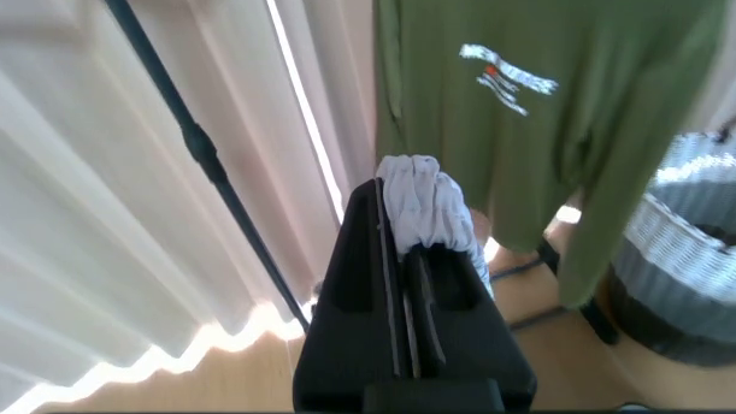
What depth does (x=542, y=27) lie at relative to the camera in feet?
1.411

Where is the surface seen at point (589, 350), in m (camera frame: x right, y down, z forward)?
(0.591, 0.385, 1.054)

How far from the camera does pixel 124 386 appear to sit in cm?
115.2

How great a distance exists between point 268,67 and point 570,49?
406 mm

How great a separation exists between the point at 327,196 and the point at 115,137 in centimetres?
38.7

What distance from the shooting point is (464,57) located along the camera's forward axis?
20.02 inches

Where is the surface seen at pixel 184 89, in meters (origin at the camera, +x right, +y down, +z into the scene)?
(-0.278, -0.178, 0.589)

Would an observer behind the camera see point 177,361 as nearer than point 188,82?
No

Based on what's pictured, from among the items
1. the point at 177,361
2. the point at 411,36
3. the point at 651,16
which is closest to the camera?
the point at 651,16

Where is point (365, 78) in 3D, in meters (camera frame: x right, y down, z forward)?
(-0.005, -0.208, 0.638)

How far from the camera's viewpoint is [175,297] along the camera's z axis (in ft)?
3.089

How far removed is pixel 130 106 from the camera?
573 millimetres

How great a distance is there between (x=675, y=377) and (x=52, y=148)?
1.408 metres

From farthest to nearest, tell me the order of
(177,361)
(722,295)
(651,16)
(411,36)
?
(177,361), (722,295), (411,36), (651,16)

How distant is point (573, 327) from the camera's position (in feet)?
3.598

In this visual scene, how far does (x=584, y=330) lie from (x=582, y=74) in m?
0.883

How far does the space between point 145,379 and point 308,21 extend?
1148 mm

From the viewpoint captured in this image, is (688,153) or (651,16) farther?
(688,153)

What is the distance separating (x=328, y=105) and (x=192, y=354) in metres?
0.925

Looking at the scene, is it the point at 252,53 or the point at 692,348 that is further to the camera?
the point at 692,348

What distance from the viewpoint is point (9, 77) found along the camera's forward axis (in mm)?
506

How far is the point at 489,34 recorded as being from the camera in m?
0.470

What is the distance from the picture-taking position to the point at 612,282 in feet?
3.382
